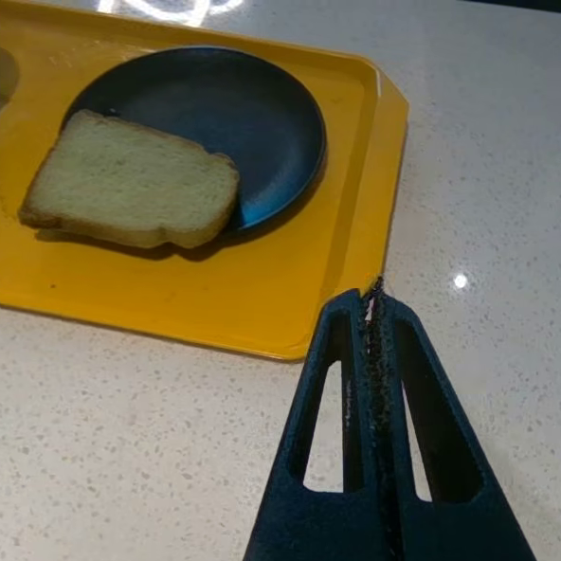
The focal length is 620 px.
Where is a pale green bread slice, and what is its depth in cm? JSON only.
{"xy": [134, 188], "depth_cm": 42.1}
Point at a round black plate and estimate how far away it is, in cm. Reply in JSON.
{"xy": [213, 96], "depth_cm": 50.1}
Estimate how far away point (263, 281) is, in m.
0.423
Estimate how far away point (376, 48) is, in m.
0.541
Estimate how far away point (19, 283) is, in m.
0.416
